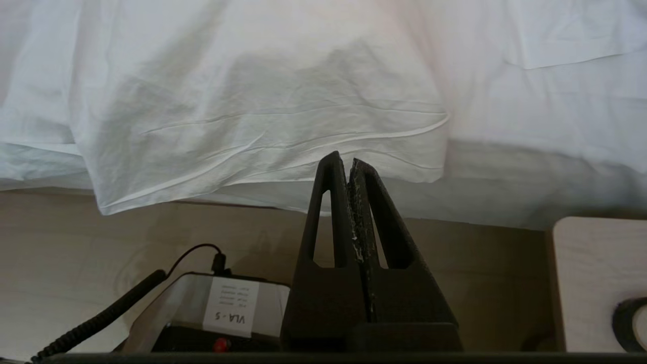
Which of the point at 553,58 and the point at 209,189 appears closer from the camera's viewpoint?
the point at 553,58

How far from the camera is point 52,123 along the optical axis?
1.309ft

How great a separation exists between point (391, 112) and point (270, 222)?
2.394ft

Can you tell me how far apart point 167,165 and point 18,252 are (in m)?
1.19

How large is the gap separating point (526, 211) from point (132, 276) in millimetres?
1075

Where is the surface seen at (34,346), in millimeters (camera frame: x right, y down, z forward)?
(-889, 494, 991)

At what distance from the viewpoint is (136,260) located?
40.57 inches

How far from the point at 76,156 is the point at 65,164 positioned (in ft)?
0.09

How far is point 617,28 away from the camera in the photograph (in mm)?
291

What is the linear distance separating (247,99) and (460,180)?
0.839ft

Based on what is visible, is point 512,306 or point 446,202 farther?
point 512,306

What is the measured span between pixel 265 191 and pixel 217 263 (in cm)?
28.0

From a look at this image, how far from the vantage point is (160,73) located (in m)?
0.34

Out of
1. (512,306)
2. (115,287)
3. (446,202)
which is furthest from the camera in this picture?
(115,287)

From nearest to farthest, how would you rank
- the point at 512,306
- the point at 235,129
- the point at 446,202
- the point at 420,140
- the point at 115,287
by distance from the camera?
the point at 420,140, the point at 235,129, the point at 446,202, the point at 512,306, the point at 115,287

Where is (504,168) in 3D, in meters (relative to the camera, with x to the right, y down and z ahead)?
(0.191, -0.017, 0.345)

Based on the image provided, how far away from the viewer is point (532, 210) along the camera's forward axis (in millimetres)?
408

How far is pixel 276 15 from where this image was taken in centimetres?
29.8

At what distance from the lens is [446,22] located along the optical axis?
34.9 centimetres

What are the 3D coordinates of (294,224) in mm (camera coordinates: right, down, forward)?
(-87, 116, 949)

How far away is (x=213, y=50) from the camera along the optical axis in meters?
0.33

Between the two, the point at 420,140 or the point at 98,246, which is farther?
the point at 98,246

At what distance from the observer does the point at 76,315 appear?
1.00 m
